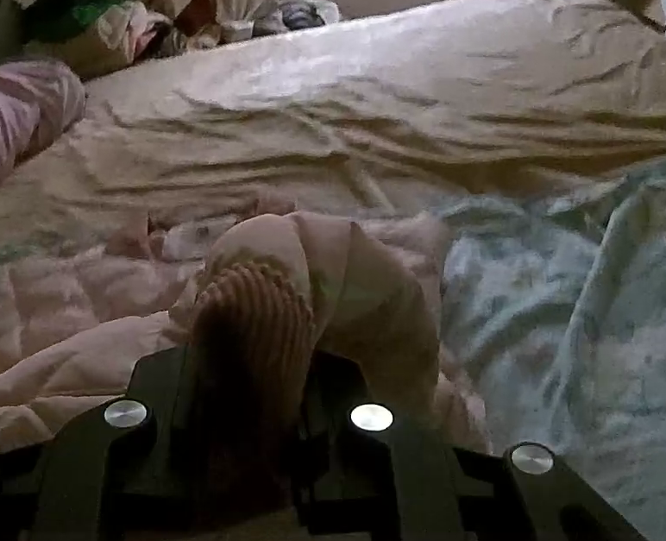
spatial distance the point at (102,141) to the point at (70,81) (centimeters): 26.8
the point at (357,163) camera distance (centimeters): 70.1
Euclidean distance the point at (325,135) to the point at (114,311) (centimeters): 46.9
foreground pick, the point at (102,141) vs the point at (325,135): point at (325,135)
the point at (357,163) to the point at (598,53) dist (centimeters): 54.0
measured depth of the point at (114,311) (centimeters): 43.3
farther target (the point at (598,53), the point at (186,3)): point at (186,3)
